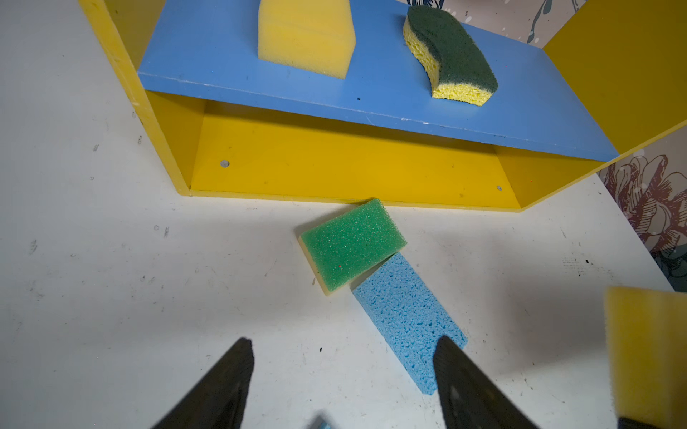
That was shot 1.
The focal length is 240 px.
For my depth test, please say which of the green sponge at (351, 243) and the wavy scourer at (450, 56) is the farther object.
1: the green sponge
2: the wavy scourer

1

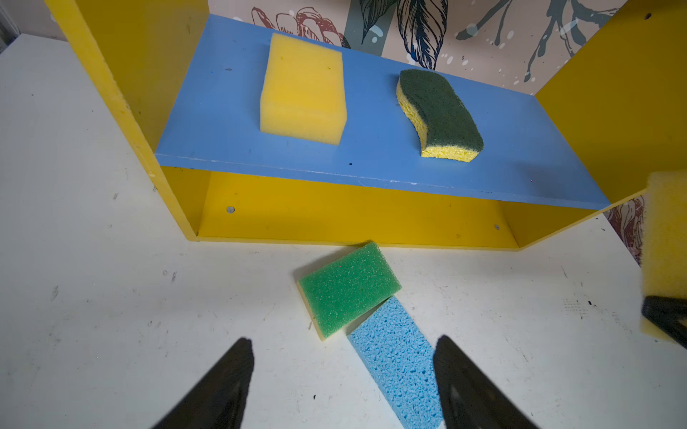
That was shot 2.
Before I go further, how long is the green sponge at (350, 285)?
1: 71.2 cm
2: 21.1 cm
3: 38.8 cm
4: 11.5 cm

4

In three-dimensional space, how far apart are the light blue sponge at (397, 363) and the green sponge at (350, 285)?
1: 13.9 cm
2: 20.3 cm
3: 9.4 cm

3

